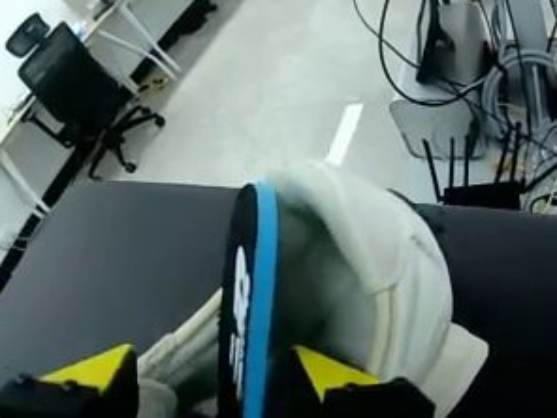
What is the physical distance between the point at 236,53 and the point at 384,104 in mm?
1489

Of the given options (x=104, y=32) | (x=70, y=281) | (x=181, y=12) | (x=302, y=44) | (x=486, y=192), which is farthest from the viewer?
(x=181, y=12)

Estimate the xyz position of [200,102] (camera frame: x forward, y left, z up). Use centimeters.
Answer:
(246.9, 49.1, 69.1)

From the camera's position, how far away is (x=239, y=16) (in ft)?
10.181

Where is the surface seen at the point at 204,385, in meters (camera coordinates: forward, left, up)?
(0.147, 0.028, -0.071)

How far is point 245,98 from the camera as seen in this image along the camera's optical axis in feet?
7.119

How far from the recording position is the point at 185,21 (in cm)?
355.1

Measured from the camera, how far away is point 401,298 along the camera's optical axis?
103 mm

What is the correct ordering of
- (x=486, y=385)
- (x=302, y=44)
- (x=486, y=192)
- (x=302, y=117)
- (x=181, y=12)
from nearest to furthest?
(x=486, y=385)
(x=486, y=192)
(x=302, y=117)
(x=302, y=44)
(x=181, y=12)

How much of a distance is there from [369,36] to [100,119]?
1658 millimetres

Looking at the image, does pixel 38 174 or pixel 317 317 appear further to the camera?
pixel 38 174

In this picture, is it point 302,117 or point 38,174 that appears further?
point 38,174

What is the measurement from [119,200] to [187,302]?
0.716 ft

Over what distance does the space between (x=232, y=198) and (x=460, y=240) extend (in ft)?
0.613

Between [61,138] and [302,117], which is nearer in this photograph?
[302,117]

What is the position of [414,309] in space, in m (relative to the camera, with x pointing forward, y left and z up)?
(0.106, -0.039, -0.028)

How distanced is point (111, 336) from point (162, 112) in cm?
264.4

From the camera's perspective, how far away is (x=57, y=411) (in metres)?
0.067

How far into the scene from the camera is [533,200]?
796 millimetres

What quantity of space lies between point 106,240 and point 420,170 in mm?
890

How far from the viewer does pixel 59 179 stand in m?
2.877

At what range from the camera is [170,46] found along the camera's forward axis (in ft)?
11.697

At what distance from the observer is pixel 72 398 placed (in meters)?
0.074
